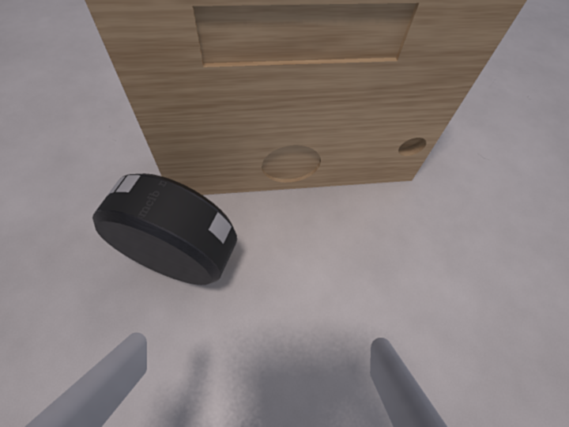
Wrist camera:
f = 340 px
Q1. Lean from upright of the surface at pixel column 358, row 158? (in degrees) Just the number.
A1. 0

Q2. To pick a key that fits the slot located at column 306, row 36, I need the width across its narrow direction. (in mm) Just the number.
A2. 32

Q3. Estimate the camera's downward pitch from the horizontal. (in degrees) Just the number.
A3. 60

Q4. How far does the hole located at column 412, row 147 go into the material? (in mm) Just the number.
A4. 9

